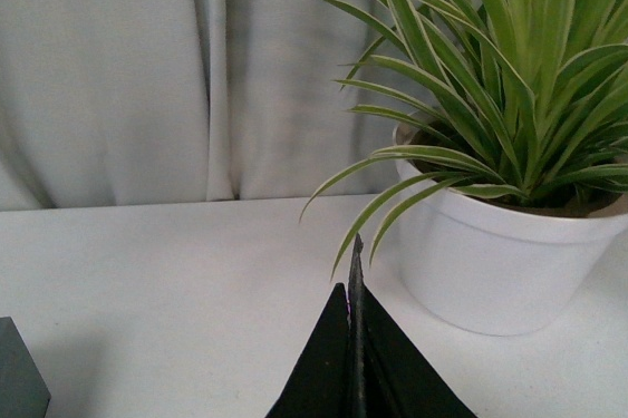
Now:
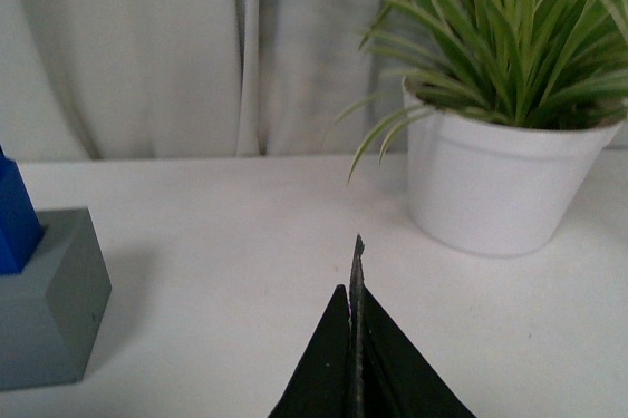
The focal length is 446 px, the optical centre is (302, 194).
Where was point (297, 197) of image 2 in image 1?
[274, 256]
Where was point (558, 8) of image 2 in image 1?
[588, 73]
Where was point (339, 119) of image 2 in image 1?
[321, 160]
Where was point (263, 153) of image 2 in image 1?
[237, 196]
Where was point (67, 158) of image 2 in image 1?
[12, 207]
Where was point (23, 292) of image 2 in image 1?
out of view
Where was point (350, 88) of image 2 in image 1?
[333, 127]
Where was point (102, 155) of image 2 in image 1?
[54, 201]
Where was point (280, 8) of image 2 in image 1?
[251, 42]
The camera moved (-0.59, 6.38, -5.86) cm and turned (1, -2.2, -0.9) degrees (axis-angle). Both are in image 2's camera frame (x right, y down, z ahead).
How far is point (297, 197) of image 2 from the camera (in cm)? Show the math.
Same point in image 1: (274, 256)
Lens distortion: small
Corrected for the turn = (274, 256) rotated by (-1, 2.2, 0.9) degrees = (290, 264)
Disparity in y = 264 − 197 = 67 px
Pixels from centre = 264 − 194 = 70 px
Depth = (focal length × move down − pixels from centre × move ahead) ÷ disparity = (446 × 6.38 − 70 × (-5.86)) ÷ 67 = (2845.48 − (-410.2)) ÷ 67 = 3255.68 ÷ 67 = 48.6 cm
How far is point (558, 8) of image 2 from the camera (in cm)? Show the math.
Same point in image 1: (588, 73)
Lens distortion: small
Corrected for the turn = (588, 73) rotated by (-1, 2.2, 0.9) degrees = (613, 83)
Disparity in y = 83 − 8 = 75 px
Pixels from centre = 83 − 194 = -111 px
Depth = (focal length × move down − pixels from centre × move ahead) ÷ disparity = (446 × 6.38 − (-111) × (-5.86)) ÷ 75 = (2845.48 − 650.46) ÷ 75 = 2195.02 ÷ 75 = 29.3 cm
